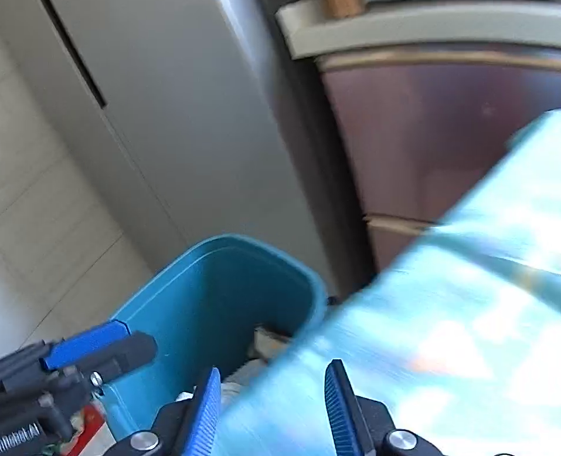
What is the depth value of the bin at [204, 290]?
about 39.5 centimetres
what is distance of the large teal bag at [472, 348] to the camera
about 13.4 centimetres
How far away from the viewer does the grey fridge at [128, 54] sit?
about 62.3 centimetres
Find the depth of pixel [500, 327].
about 13.5 centimetres
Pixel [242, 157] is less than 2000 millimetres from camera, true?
yes
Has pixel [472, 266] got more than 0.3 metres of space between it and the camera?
no
